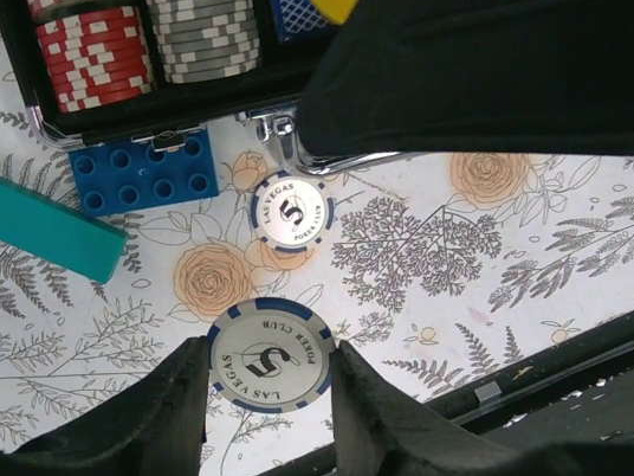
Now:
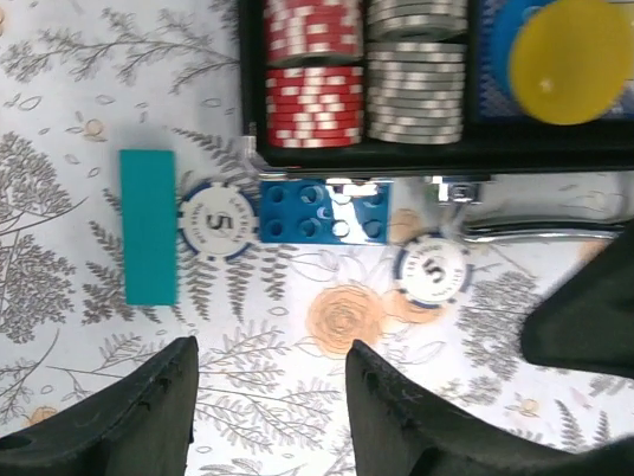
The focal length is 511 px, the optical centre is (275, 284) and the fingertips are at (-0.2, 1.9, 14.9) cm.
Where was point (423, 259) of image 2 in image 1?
[277, 201]
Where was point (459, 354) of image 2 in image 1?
[342, 294]
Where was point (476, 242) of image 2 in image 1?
[324, 173]
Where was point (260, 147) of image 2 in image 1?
[48, 117]
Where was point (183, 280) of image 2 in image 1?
[36, 269]
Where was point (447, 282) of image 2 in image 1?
[309, 221]
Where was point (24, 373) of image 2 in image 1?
out of view
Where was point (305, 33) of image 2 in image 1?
out of view
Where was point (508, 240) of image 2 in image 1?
[362, 165]
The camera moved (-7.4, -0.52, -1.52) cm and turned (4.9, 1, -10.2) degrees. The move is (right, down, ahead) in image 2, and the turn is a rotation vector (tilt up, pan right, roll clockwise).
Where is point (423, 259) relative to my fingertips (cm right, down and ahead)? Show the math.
Match in image 1: (277, 201)
Lens distortion: small
Corrected for the turn = (277, 201) rotated by (-4.9, -1, 10.2) degrees = (279, 246)
Shift in x = 279 - 423 = -144 px
Pixels from centre = 279 - 275 = 4 px
Depth = (focal length * move right - pixels from centre * move ahead) / shift = (511 * (-7.4) - 4 * (-1.52)) / (-144) = (-3781.4 - (-6.08)) / (-144) = -3775.32 / (-144) = 26.2 cm
Right of the camera = (x - centre x) * depth / focal length = (423 - 275) * 26.2 / 511 = 7.6 cm
Down from the camera = (y - centre y) * depth / focal length = (259 - 284) * 26.2 / 511 = -1.3 cm
Offset = (right, down, depth) - fingertips = (7.6, -1.3, 26.2) - (-0.2, 1.9, 14.9) = (7.8, -3.2, 11.3) cm
Between the fingers? no
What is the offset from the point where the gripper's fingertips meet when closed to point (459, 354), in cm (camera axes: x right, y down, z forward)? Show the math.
Match in image 1: (342, 294)
Lens distortion: small
Corrected for the turn = (342, 294) rotated by (-4.9, -1, 10.2) degrees = (327, 349)
Shift in x = 327 - 459 = -132 px
Pixels from centre = 327 - 275 = 52 px
Depth = (focal length * move right - pixels from centre * move ahead) / shift = (511 * (-7.4) - 52 * (-1.52)) / (-132) = (-3781.4 - (-79.04)) / (-132) = -3702.36 / (-132) = 28.0 cm
Right of the camera = (x - centre x) * depth / focal length = (459 - 275) * 28.0 / 511 = 10.1 cm
Down from the camera = (y - centre y) * depth / focal length = (354 - 284) * 28.0 / 511 = 3.8 cm
Offset = (right, down, depth) - fingertips = (10.1, 3.8, 28.0) - (-0.2, 1.9, 14.9) = (10.3, 1.9, 13.1) cm
Between the fingers? no
